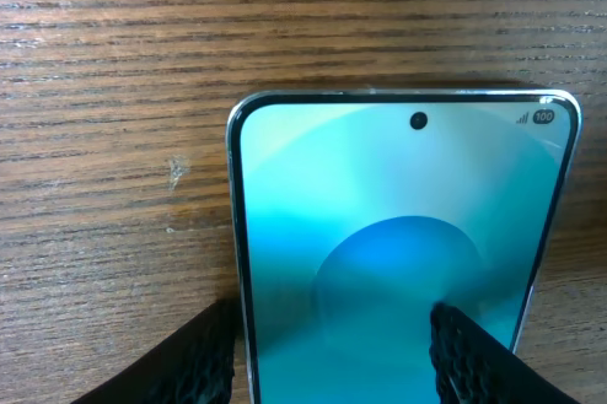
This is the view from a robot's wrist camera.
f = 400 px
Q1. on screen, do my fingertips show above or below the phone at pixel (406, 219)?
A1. The fingertips appear below the phone at pixel (406, 219) in the picture.

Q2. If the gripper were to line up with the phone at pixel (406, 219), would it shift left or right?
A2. Right, no doubt.

